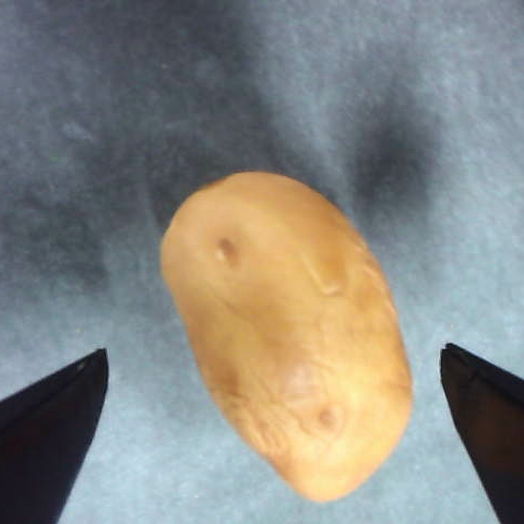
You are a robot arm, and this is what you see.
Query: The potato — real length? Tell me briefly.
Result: That's around 8.7 cm.
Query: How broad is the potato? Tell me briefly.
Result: Around 5.4 cm across.
